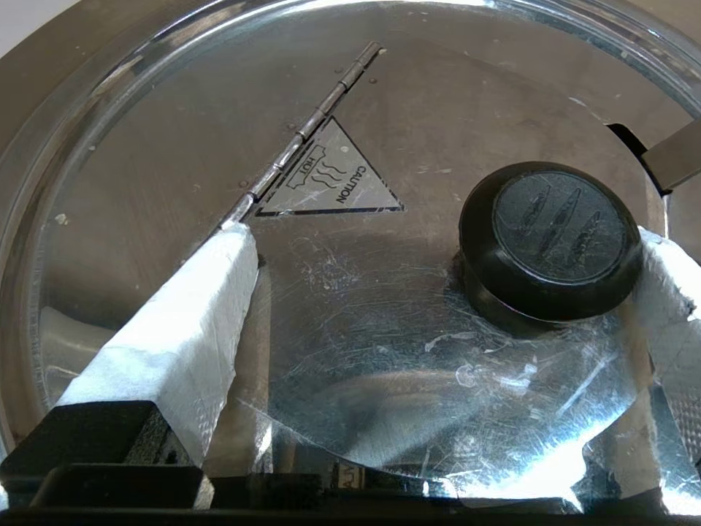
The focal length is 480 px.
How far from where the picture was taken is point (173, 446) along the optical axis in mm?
65

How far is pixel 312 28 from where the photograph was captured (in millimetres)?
171

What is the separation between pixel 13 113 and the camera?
15.8cm

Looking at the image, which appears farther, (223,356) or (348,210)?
(348,210)

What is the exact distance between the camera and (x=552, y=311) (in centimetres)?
9.9

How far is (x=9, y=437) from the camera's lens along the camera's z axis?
0.109 m

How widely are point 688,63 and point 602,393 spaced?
0.123m

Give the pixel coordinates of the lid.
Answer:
[440,109]

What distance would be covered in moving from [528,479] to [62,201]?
144mm

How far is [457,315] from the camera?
0.389ft

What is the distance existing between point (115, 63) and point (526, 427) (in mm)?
167

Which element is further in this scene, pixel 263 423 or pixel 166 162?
pixel 166 162

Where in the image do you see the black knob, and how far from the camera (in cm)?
(553, 237), 10.3 cm

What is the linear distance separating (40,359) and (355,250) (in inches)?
3.21

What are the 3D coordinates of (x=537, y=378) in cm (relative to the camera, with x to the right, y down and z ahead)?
(4.5, 2.8, 10.9)

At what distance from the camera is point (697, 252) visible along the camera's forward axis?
122mm

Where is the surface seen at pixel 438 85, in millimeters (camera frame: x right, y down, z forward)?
(30, -59, 157)

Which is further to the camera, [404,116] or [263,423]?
[404,116]

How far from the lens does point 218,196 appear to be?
142 mm
